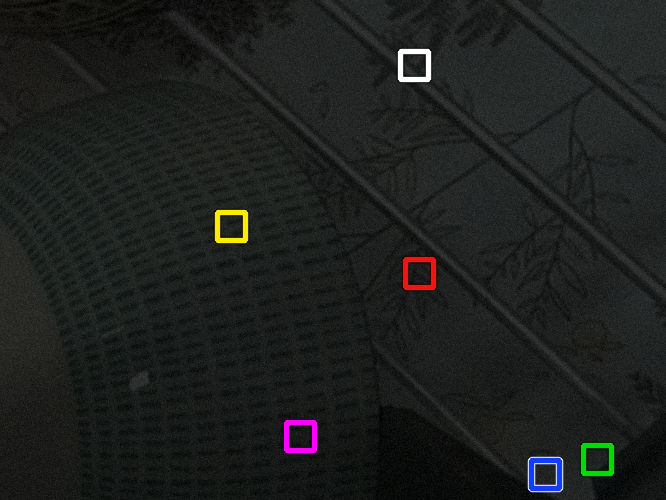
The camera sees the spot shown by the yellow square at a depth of 143 millimetres.
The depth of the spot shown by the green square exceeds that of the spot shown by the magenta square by 110 millimetres.
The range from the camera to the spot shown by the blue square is 250 millimetres.
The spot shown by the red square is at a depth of 254 millimetres.
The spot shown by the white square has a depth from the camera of 252 millimetres.
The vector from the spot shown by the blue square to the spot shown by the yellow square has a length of 140 millimetres.
